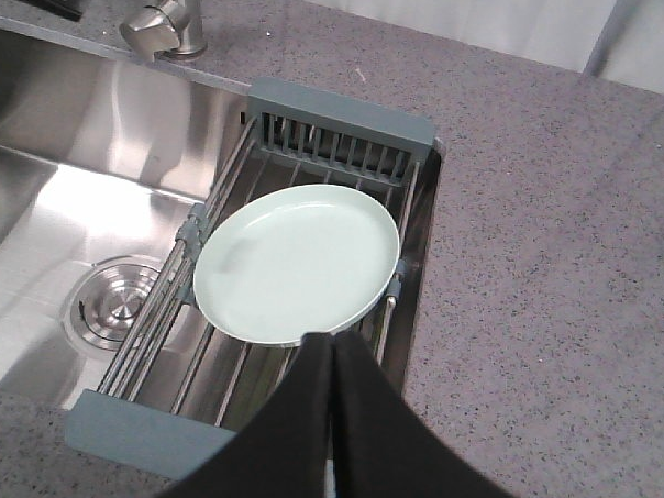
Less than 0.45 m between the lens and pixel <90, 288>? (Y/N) N
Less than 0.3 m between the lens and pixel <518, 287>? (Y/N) N
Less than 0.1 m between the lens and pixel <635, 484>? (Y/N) N
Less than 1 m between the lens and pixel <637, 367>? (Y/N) Y
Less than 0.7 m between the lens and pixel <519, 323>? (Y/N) Y
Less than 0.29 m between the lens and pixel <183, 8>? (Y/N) N
